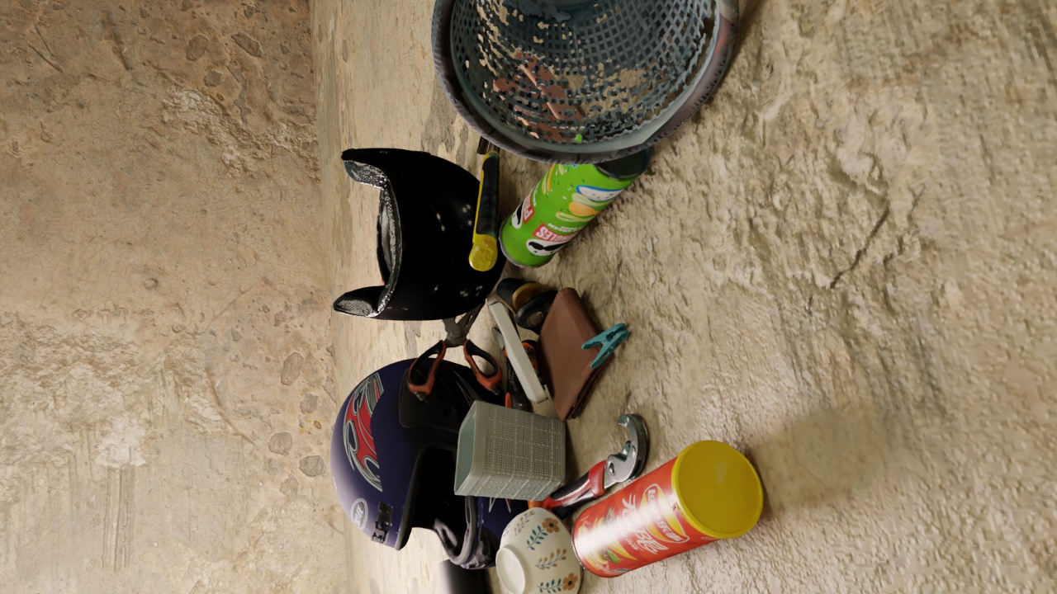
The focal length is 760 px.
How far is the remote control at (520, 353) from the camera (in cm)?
87.4
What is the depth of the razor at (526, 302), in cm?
93.6
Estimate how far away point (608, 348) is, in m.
0.74
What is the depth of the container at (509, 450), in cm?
87.8
